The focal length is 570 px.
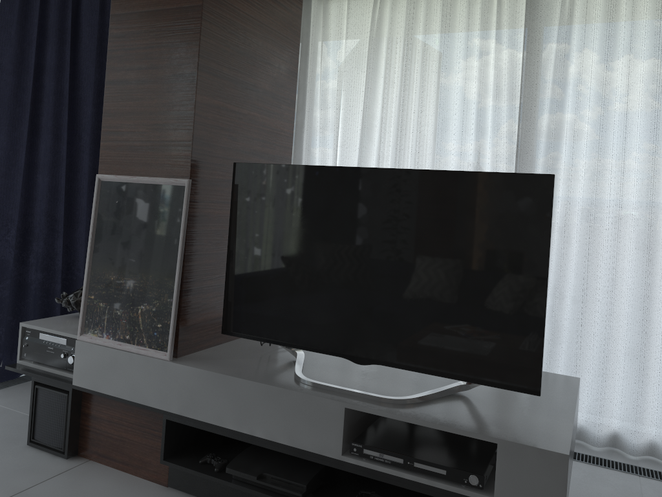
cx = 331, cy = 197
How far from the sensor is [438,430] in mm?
1998

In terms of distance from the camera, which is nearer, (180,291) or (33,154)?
(180,291)

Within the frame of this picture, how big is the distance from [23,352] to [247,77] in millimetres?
1623

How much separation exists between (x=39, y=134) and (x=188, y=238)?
1809mm

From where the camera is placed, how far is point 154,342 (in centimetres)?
224

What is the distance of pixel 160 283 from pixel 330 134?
5.74 ft

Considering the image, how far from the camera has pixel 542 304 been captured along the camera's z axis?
1.81 metres

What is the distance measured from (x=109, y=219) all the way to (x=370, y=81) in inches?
70.7

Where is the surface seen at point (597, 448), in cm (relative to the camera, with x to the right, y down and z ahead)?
(136, 128, 292)

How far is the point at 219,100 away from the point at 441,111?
145 cm

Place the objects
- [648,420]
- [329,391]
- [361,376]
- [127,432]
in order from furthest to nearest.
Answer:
[648,420] > [127,432] > [361,376] > [329,391]

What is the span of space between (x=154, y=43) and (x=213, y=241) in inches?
33.4

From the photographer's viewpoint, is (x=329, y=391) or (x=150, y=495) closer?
(x=329, y=391)

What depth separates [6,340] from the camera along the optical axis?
3439mm

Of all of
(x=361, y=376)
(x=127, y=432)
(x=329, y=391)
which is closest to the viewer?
(x=329, y=391)

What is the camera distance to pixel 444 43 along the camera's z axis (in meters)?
3.33

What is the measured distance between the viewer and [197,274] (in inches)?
91.3

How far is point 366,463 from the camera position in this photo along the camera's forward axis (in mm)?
1823

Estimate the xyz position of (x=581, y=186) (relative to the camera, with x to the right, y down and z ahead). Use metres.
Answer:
(1.33, -0.06, 3.03)

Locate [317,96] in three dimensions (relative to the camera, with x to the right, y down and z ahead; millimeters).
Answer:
(-91, -659, 3736)

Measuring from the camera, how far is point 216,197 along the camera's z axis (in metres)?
2.41

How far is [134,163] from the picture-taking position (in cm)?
237
